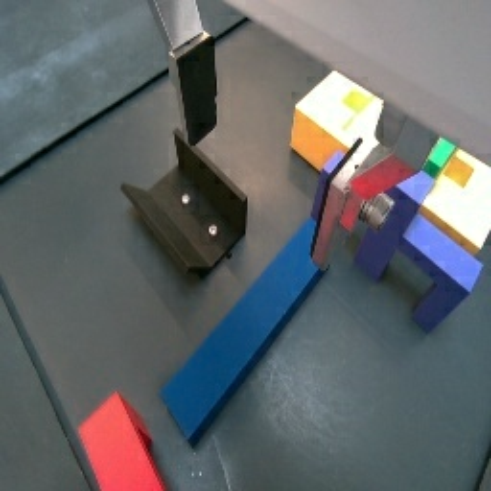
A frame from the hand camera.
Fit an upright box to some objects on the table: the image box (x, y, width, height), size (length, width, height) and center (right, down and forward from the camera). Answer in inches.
- purple plastic block: [399, 215, 84, 117]; [2.5, 1.3, 2.7]; [6.9, 1.0, 11.7] in
- black metal bracket: [121, 130, 126, 144]; [4.7, 3.4, 1.9]; [-2.8, -1.3, 13.5] in

